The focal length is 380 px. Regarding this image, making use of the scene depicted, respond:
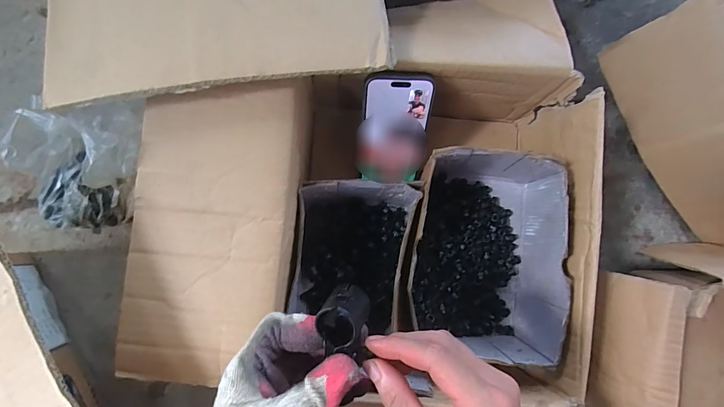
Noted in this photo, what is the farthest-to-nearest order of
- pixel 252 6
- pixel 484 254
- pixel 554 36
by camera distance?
pixel 484 254
pixel 554 36
pixel 252 6

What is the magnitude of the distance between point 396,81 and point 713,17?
0.350 m

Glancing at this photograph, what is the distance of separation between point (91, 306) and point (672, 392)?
0.630 metres

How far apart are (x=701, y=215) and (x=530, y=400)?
362mm

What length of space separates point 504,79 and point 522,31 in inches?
2.25

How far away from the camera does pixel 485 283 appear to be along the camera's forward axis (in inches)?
17.87

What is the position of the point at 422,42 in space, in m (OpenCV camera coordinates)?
(0.060, -0.162, 0.380)

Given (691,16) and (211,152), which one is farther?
(691,16)

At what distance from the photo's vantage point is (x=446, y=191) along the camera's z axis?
46.3 cm

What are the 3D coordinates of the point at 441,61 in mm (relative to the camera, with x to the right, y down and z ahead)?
(76, -136, 365)

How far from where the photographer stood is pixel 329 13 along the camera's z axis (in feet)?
1.106

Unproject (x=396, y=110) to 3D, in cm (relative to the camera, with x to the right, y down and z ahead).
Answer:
(3.7, -9.7, 39.7)

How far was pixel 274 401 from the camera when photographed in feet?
0.806

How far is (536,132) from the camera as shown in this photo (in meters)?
0.465

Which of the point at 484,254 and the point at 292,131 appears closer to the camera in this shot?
the point at 292,131

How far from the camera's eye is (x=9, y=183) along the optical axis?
457 mm

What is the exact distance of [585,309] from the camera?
0.365 m

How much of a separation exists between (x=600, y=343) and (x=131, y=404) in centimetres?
53.7

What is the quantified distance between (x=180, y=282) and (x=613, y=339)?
17.19 inches

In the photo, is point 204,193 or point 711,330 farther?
point 711,330

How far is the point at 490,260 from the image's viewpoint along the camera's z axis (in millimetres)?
459

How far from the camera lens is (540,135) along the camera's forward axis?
1.507ft

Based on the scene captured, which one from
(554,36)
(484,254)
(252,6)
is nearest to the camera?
(252,6)
